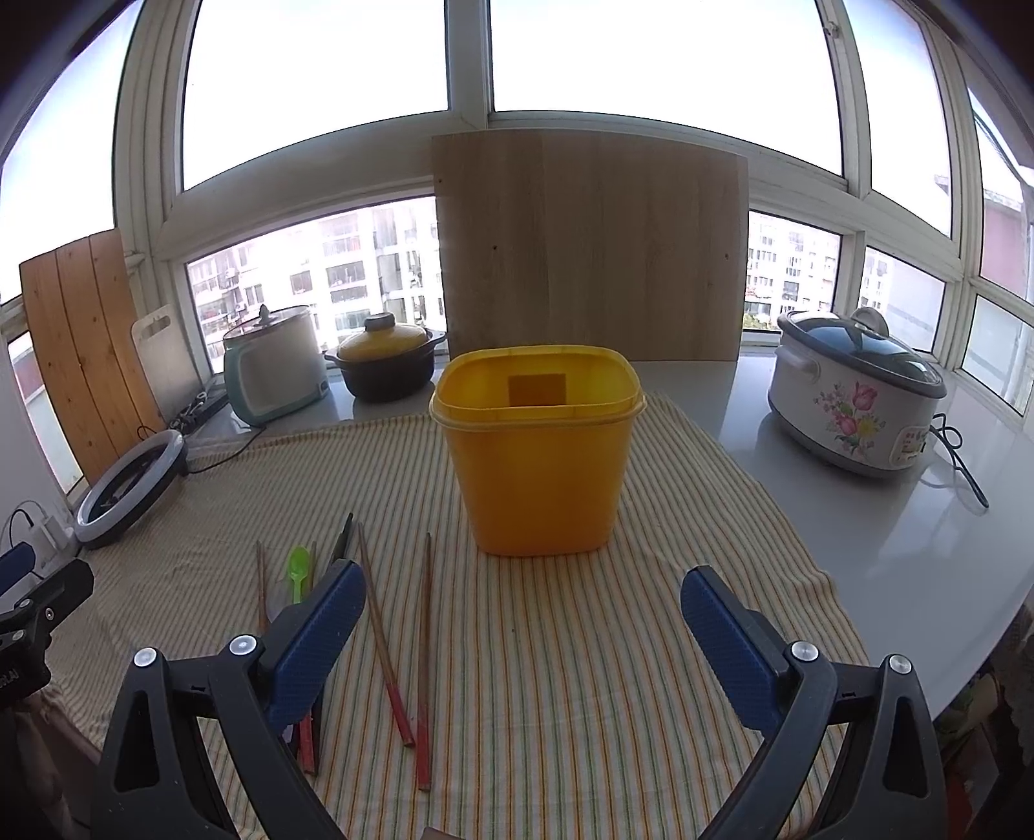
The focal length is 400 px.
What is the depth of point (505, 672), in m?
0.235
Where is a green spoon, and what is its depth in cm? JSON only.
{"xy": [299, 558], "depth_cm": 31.0}
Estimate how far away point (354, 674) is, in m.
0.230
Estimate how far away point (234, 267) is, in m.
0.614
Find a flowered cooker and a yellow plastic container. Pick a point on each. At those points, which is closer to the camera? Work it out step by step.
Flowered cooker: at (856, 395), depth ~ 32.3 cm
Yellow plastic container: at (536, 424), depth ~ 23.6 cm
Depths: 23.6 < 32.3
Answer: yellow plastic container
